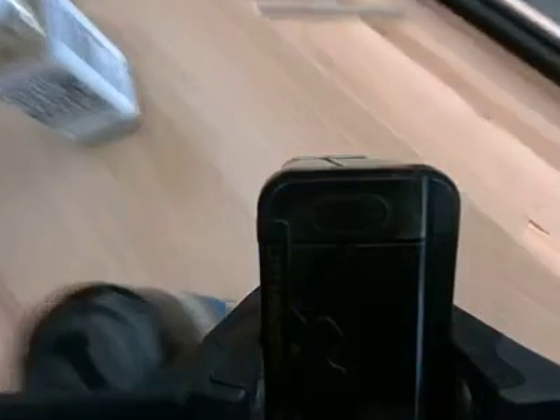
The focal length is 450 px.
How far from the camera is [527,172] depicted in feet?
1.107

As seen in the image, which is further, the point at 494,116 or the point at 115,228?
the point at 494,116

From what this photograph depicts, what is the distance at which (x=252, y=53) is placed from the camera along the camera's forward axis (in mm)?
243

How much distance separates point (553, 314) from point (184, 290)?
0.545 feet

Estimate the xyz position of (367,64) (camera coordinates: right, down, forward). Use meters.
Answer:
(0.076, -0.126, 0.388)

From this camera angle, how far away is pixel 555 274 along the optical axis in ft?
0.605

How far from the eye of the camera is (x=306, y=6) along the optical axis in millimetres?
414

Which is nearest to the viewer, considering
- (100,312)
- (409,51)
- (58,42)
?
(100,312)

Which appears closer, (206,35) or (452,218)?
(452,218)

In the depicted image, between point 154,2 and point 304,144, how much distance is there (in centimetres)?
12.8

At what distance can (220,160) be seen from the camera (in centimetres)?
23.2

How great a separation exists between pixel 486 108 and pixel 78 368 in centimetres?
34.8

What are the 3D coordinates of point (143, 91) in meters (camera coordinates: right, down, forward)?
(-0.075, -0.065, 0.252)

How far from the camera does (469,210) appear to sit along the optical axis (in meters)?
0.198

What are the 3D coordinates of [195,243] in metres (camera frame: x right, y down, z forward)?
(-0.042, 0.017, 0.225)

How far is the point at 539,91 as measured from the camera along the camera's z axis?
0.350 metres

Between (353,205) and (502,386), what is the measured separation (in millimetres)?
32

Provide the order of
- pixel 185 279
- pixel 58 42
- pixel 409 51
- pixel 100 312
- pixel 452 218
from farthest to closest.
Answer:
pixel 409 51
pixel 185 279
pixel 58 42
pixel 100 312
pixel 452 218

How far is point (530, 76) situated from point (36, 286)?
38.1 cm

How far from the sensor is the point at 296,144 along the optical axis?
0.225 metres

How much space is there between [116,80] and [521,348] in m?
0.217

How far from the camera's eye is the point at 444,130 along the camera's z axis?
0.360 m

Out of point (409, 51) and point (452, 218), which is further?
point (409, 51)
